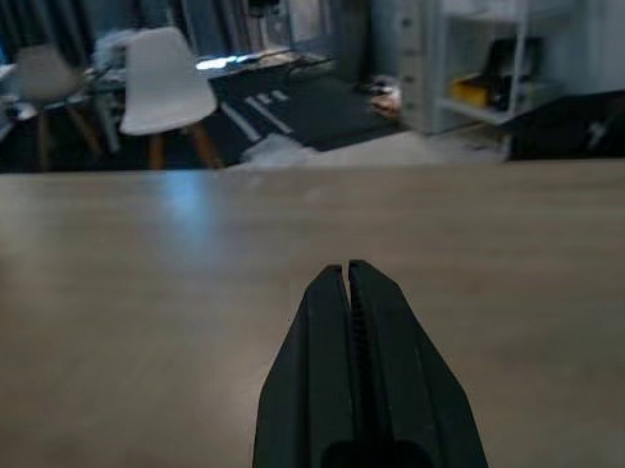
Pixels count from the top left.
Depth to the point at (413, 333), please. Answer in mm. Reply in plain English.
84 mm, roughly.
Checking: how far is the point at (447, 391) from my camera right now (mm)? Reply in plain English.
76 mm or so.
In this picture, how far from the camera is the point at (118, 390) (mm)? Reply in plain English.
I'd estimate 294 mm.
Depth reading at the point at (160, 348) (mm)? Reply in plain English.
It's about 321 mm away.
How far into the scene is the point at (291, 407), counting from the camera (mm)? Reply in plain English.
Its depth is about 72 mm.
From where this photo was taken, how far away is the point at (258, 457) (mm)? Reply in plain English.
The camera is 70 mm from the point at (258, 457).
